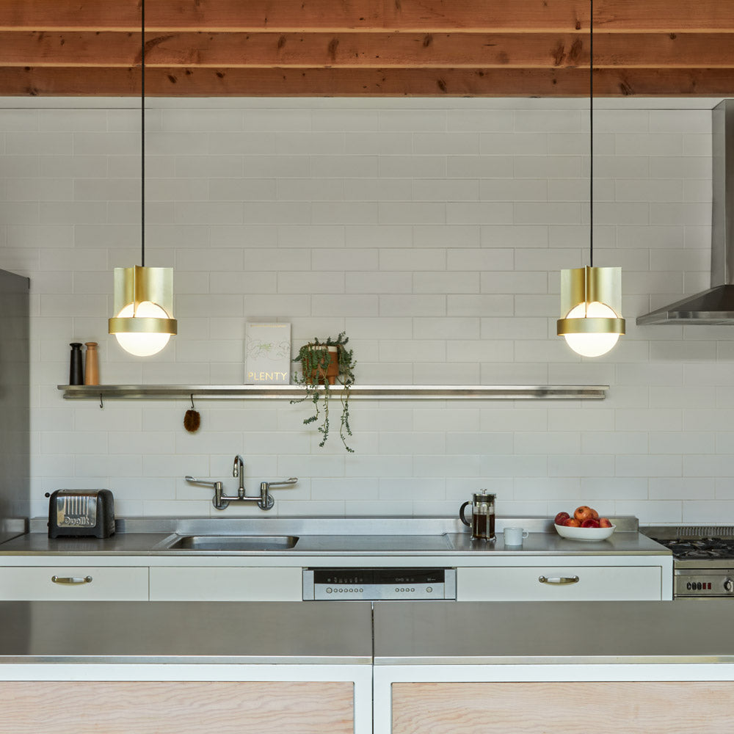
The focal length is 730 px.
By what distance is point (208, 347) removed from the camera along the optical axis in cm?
393

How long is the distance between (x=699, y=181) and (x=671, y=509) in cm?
178

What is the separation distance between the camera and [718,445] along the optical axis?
12.8 ft

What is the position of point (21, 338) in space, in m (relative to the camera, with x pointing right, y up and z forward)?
(-1.81, 0.15, 3.81)

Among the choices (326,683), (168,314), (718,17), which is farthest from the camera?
(718,17)

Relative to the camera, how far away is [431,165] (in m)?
3.94

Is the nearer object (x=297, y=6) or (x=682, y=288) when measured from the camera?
(x=297, y=6)

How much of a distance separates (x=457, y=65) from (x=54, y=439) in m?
2.83

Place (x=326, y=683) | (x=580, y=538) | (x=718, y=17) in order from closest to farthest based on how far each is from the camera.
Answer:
(x=326, y=683), (x=718, y=17), (x=580, y=538)

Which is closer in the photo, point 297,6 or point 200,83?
point 297,6

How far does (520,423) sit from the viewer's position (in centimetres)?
392

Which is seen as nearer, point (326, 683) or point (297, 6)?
point (326, 683)

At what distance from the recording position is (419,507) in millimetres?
3895

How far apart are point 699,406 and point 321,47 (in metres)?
2.70

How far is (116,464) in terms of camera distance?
3.89 meters

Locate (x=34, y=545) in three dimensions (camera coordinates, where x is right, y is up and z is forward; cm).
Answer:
(-158, -85, 345)

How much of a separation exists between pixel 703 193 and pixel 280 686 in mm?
3482

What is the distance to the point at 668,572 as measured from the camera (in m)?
3.28

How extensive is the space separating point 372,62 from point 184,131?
1.12m

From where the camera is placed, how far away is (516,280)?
3.92m

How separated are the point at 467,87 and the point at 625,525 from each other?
2472 millimetres

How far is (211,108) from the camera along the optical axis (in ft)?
12.9

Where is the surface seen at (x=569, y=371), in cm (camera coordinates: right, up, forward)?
(109, -2, 392)
